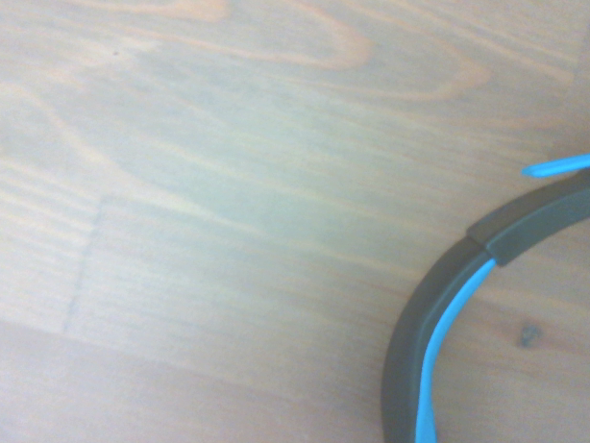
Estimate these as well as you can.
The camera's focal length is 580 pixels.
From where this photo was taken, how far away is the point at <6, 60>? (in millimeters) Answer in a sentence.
From the viewpoint of this photo, the point at <6, 60> is 155 mm away.

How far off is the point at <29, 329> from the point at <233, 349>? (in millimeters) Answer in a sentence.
The direct distance between the point at <233, 349> and the point at <29, 329> works out to 55 mm.

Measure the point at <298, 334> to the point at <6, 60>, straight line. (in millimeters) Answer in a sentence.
The vector from the point at <298, 334> to the point at <6, 60> has a length of 106 mm.

